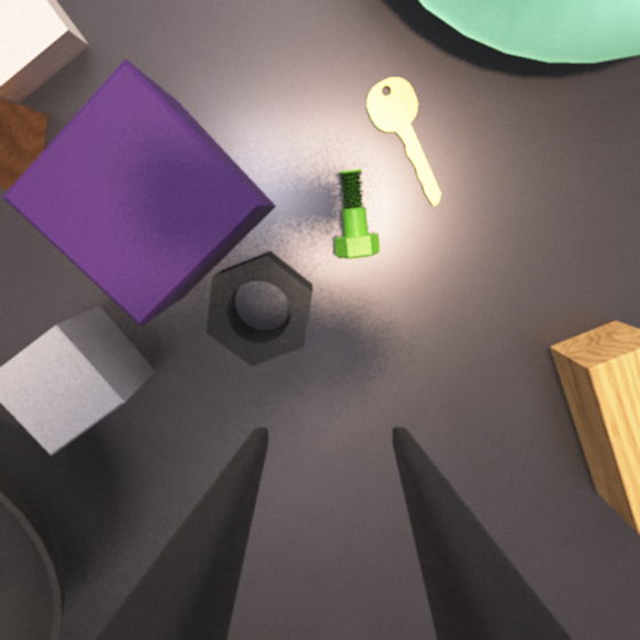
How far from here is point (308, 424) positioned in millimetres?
216

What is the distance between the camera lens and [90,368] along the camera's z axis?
17.0cm

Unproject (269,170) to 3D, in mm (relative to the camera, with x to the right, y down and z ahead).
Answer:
(-20, -60, 190)

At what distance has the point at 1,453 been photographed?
21.6 centimetres

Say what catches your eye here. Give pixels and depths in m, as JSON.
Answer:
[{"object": "block", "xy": [72, 378], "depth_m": 0.170}, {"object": "bolt", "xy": [354, 221], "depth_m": 0.183}, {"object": "key", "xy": [399, 121], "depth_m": 0.184}, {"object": "cube", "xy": [138, 196], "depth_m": 0.139}, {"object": "nut", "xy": [246, 335], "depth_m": 0.190}]

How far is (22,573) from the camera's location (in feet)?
0.74

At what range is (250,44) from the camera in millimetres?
179

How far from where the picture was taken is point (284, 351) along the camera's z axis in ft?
0.61

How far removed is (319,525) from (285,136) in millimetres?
177

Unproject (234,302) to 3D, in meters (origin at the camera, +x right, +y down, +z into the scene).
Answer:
(-0.036, -0.008, 0.201)

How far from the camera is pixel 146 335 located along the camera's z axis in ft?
0.67

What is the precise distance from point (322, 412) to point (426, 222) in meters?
0.10

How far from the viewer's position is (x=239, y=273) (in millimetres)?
179

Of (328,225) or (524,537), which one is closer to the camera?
(328,225)

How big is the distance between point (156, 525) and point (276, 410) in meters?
0.08

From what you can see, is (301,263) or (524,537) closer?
(301,263)

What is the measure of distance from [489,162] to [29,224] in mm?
189

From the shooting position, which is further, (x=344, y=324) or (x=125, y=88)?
(x=344, y=324)
